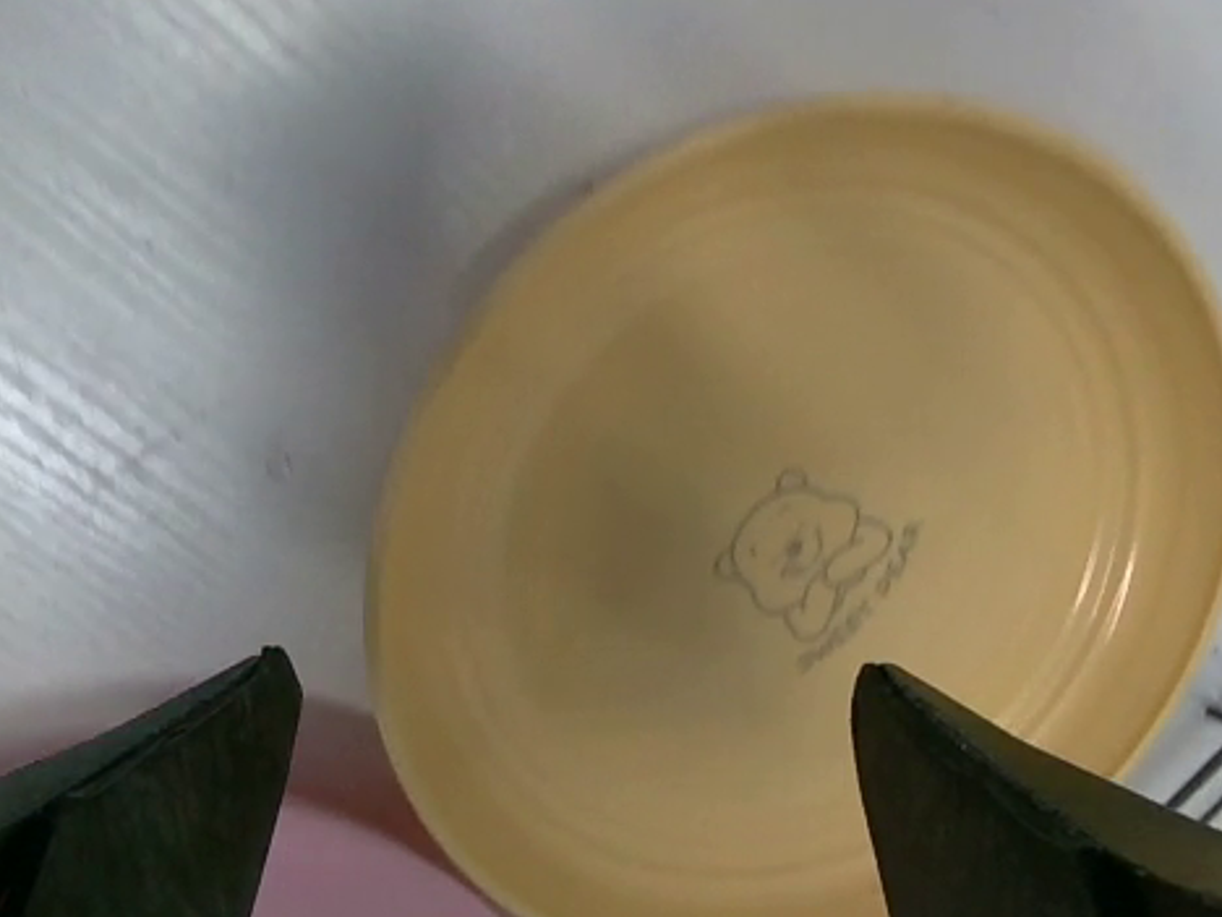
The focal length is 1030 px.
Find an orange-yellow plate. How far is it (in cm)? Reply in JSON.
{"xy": [862, 382], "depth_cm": 22.7}
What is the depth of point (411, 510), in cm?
19.9
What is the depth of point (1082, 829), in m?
0.084
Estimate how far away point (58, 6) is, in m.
0.169
